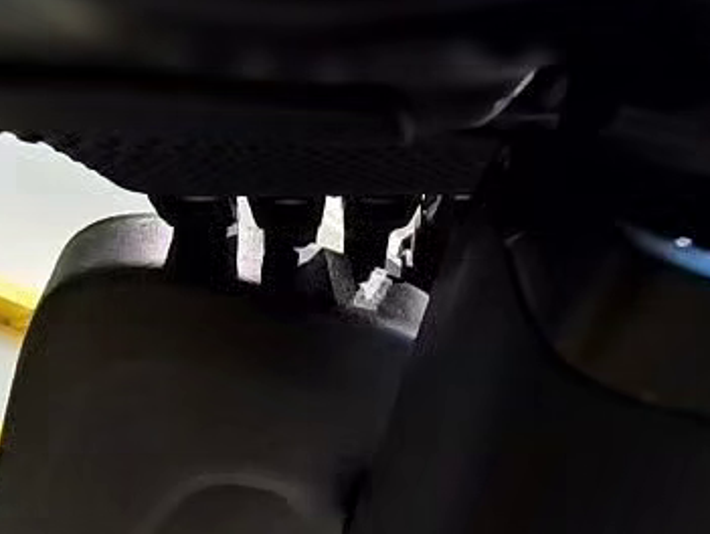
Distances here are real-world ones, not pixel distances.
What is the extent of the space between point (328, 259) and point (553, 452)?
7.0cm

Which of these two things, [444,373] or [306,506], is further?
[306,506]

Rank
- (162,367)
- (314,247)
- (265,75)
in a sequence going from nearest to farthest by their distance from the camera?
1. (265,75)
2. (162,367)
3. (314,247)

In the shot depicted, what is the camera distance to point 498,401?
0.068 m

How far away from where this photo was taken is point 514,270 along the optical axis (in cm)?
6.7

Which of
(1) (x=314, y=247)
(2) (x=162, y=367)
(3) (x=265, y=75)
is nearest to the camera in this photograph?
(3) (x=265, y=75)

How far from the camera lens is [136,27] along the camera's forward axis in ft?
0.193

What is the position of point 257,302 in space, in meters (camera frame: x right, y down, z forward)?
(-0.017, 0.006, 0.104)

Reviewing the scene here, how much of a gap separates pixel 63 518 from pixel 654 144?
0.115 m

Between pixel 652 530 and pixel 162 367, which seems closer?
pixel 652 530

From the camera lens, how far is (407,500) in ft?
0.270

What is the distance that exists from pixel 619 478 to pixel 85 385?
8.2 cm

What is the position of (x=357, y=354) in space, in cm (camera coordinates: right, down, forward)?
(0.0, 1.7, 11.4)

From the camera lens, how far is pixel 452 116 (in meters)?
0.066

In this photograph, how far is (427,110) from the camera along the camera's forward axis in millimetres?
65

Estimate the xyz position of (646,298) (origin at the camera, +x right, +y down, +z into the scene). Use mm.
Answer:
(28, 3, 60)

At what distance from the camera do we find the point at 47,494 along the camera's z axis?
11.1cm

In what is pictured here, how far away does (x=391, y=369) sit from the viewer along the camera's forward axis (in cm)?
11.6

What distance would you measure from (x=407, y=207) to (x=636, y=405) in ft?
0.208

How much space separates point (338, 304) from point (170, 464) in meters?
0.042

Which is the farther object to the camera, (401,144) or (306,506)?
(306,506)

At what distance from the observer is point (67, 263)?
11.3 cm
